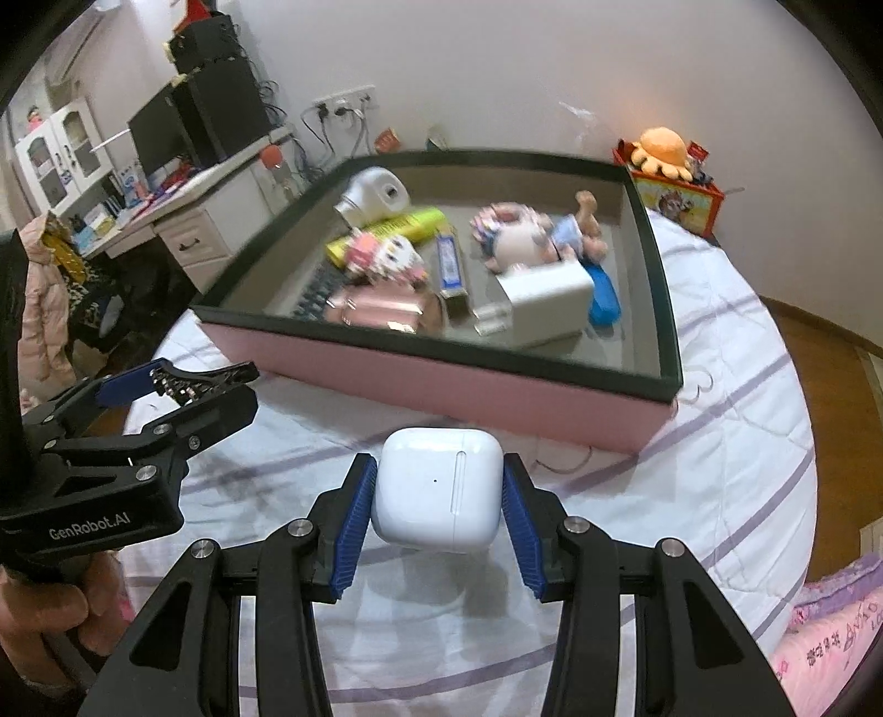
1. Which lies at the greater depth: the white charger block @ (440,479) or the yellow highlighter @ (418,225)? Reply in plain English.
Measured from the camera, the farther of the white charger block @ (440,479) and the yellow highlighter @ (418,225) is the yellow highlighter.
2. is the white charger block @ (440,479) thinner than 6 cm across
Yes
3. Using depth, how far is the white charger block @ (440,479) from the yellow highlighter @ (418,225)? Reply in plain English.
Measured in 3D, the distance from the white charger block @ (440,479) to the yellow highlighter @ (418,225) is 21.7 cm.
